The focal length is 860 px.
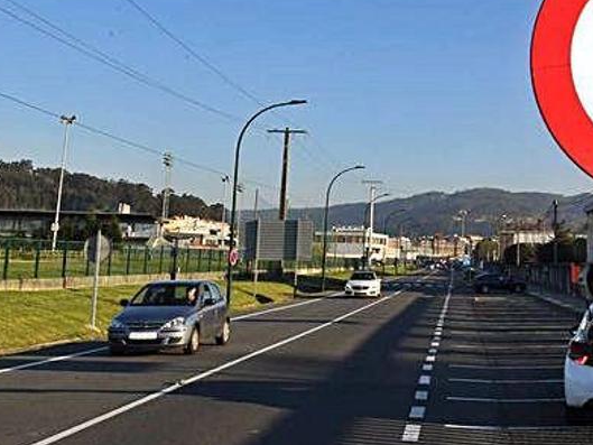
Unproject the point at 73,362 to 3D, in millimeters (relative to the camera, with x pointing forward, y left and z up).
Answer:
(17740, 4506, -2838)

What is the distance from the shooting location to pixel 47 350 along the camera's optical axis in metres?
20.7

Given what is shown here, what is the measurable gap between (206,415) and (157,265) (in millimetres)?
37443

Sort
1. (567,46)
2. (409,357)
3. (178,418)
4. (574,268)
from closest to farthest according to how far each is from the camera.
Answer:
(567,46)
(178,418)
(409,357)
(574,268)

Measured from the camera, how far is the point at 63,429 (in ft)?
33.0

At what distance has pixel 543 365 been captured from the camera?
57.5 feet

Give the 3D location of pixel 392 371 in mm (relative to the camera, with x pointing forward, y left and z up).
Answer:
(16151, -1826, -2822)

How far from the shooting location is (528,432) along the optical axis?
10076 mm

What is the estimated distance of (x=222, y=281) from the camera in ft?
182

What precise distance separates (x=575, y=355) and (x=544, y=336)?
50.8 feet

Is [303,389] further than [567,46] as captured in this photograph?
Yes

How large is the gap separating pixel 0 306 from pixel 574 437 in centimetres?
2047

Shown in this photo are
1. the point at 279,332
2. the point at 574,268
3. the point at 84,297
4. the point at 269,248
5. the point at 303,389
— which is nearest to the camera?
the point at 303,389

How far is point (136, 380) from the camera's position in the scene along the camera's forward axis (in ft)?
48.3

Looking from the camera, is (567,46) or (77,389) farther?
(77,389)

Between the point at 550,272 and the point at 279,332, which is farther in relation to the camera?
the point at 550,272

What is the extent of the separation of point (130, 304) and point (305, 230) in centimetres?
4002

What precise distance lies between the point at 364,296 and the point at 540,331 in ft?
89.8

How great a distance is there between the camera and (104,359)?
1832 centimetres

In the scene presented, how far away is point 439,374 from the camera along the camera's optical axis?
15.7 meters

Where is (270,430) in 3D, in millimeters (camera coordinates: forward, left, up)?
(10054, 296, -2429)

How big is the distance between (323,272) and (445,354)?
1856 inches

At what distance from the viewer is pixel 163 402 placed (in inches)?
478
